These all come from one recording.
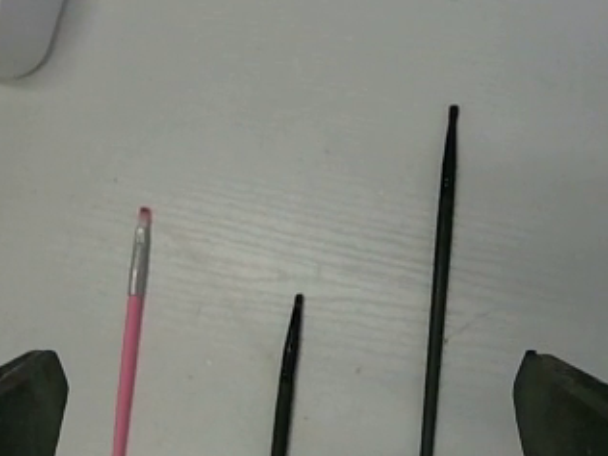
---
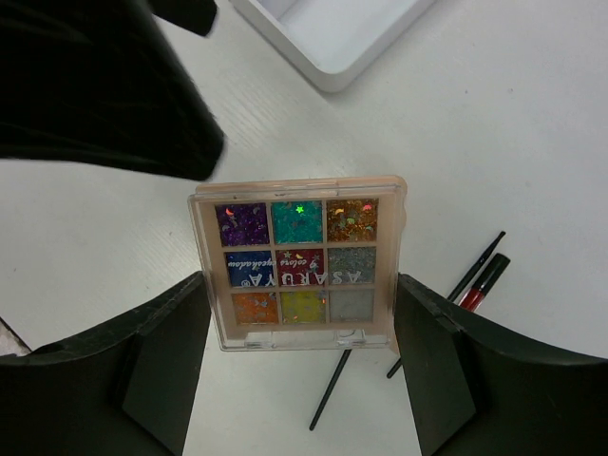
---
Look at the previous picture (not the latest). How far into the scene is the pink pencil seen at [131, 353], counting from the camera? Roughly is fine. around 12 inches
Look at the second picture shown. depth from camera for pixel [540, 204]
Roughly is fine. around 13 inches
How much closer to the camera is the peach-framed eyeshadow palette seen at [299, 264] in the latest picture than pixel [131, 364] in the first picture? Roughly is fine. 7 inches
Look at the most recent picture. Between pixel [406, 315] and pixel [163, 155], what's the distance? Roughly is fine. around 4 inches
